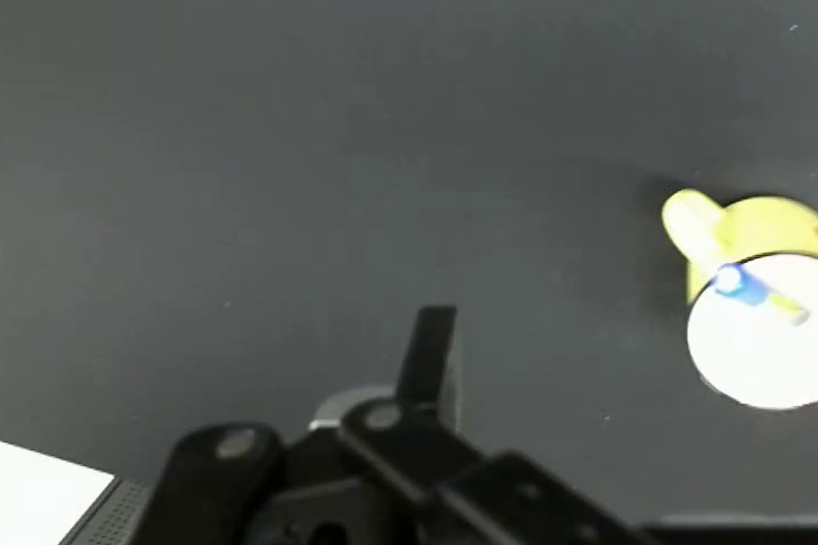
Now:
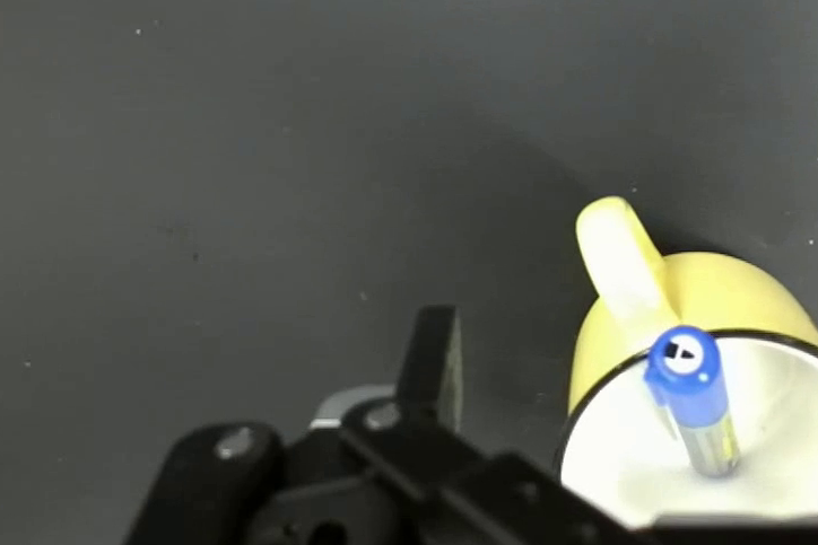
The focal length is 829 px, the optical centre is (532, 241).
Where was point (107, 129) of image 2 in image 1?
[390, 219]
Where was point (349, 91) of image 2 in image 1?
[517, 163]
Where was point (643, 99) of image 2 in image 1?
[687, 120]
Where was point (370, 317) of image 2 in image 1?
[563, 284]
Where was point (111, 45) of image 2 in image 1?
[381, 175]
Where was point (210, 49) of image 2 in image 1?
[434, 162]
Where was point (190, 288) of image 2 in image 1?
[458, 293]
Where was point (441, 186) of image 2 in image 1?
[583, 200]
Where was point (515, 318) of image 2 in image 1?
[649, 263]
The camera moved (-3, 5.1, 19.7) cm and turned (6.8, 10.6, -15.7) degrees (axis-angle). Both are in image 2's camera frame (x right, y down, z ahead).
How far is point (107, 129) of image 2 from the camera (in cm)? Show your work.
Same point in image 1: (390, 219)
Lens distortion: small
Corrected for the turn = (390, 219) rotated by (-6.8, -10.6, 15.7) degrees = (225, 257)
Shift in y = 257 - 129 = 128 px
Pixels from centre = 257 - 241 = 16 px
Depth = (focal length × move down - pixels from centre × move ahead) / shift = (829 × 5.1 - 16 × 19.7) / 128 = (4227.9 - 315.2) / 128 = 3912.7 / 128 = 30.6 cm
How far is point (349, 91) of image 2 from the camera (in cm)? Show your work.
Same point in image 1: (517, 163)
Lens distortion: small
Corrected for the turn = (517, 163) rotated by (-6.8, -10.6, 15.7) degrees = (372, 238)
Shift in y = 238 - 91 = 147 px
Pixels from centre = 238 - 241 = -3 px
Depth = (focal length × move down - pixels from centre × move ahead) / shift = (829 × 5.1 - (-3) × 19.7) / 147 = (4227.9 - (-59.1)) / 147 = 4287 / 147 = 29.2 cm
